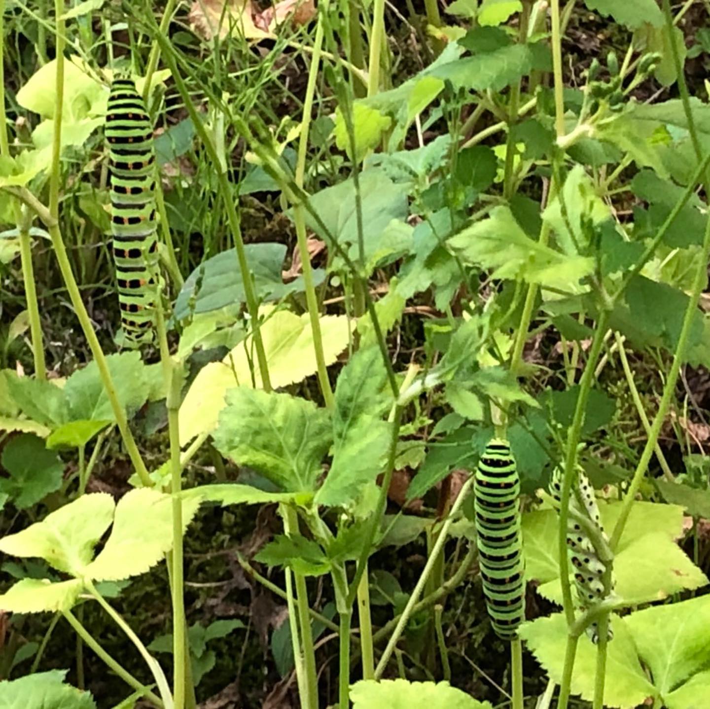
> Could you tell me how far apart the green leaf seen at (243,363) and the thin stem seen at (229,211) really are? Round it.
10cm.
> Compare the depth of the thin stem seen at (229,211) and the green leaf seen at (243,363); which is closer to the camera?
The thin stem.
